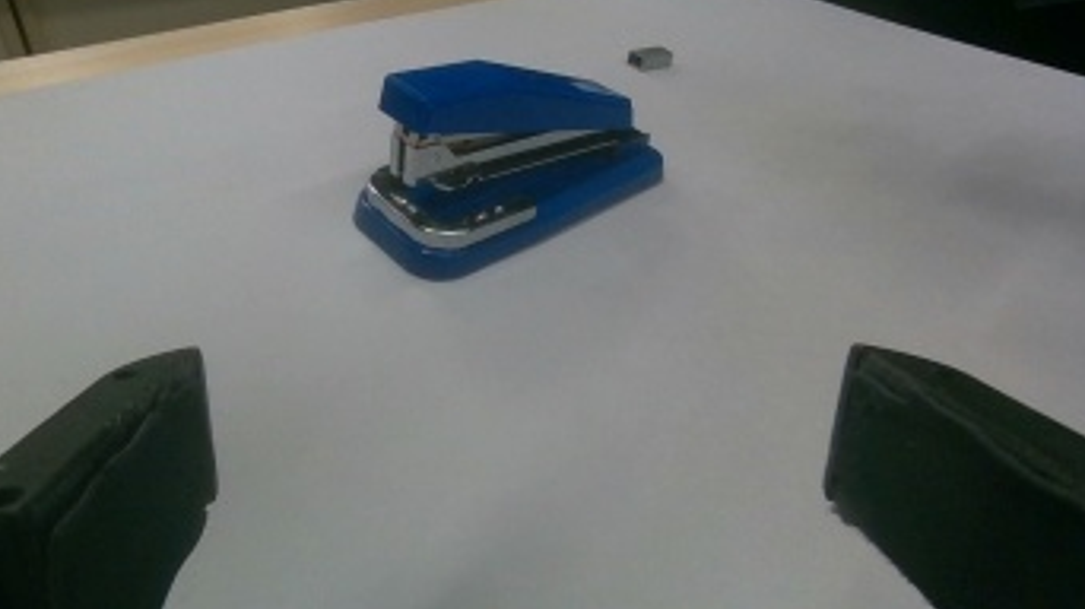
How long is the stapler at (518, 147) from one end to the other? close to 0.107 meters
How far does the small staple block at (651, 58) lie from the point of view of this shot? It's roughly 0.394 meters from the lens.
Tell me how wide the stapler at (518, 147) is. 0.069 meters wide.
